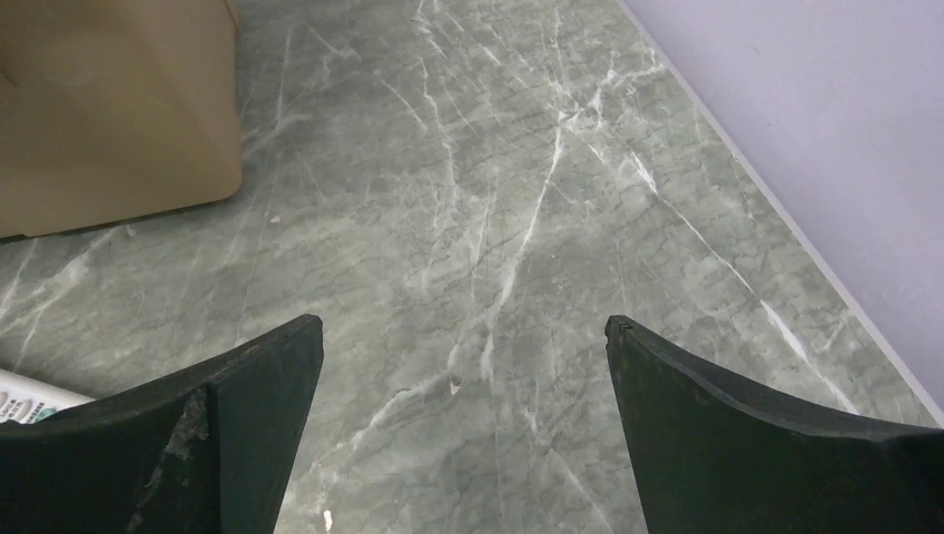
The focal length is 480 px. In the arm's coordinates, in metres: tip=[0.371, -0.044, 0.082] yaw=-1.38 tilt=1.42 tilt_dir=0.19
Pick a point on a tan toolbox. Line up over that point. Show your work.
Tan toolbox: pixel (123, 138)
Going straight down, the gripper lands at: (470, 396)
Offset right in the image ≈ -0.149 m
Offset up in the image ≈ 0.092 m
Image right, in the arm's axes = (cos(yaw), sin(yaw)) = (cos(-1.38), sin(-1.38)) = (0.190, -0.982)
Image up, in the arm's axes = (-sin(yaw), cos(yaw)) = (0.982, 0.190)
Move = offset right × image right + offset up × image up = -0.149 × (0.190, -0.982) + 0.092 × (0.982, 0.190) = (0.062, 0.164) m
Target = tip + move = (0.371, -0.044) + (0.062, 0.164) = (0.433, 0.120) m
Length of the move = √(0.062² + 0.164²) = 0.175 m
Lined up already (within 0.02 m)? 0.175 ≥ 0.02, so no
